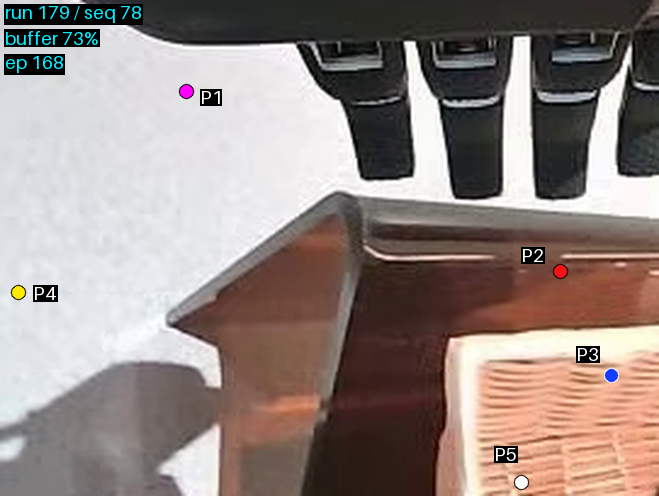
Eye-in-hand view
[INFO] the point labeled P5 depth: 28.8 centimeters
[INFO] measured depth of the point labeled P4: 62.5 centimeters
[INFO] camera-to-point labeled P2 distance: 33.2 centimeters
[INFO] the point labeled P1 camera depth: 74.1 centimeters
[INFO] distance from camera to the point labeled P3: 27.7 centimeters
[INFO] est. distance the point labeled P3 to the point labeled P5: 5.3 centimeters
